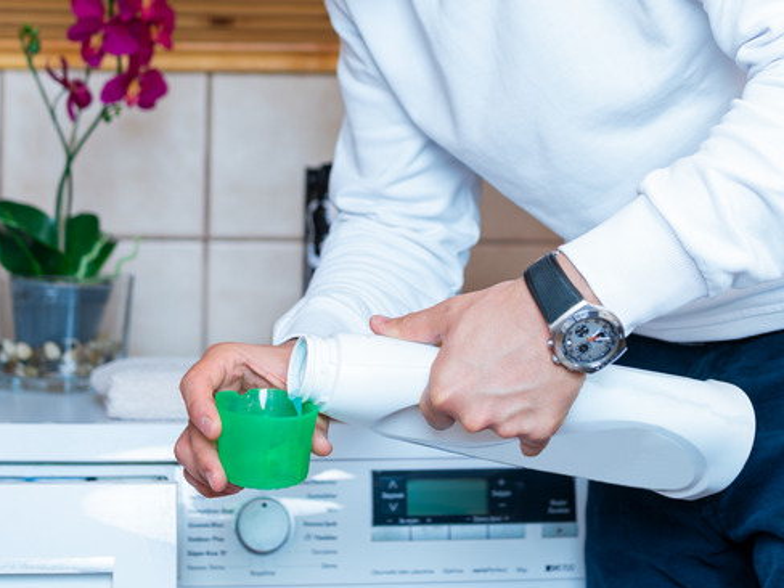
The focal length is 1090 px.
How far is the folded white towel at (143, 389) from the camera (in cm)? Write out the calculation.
Opposite edges: (89, 380), (180, 382)
Actual size ≈ 7.9 cm
Apparent size = √((180 − 89)² + (382 − 380)²) = 91 px
Distance = focal length × actual size / apparent size = 1090 × 7.9 / 91 = 94.6 cm
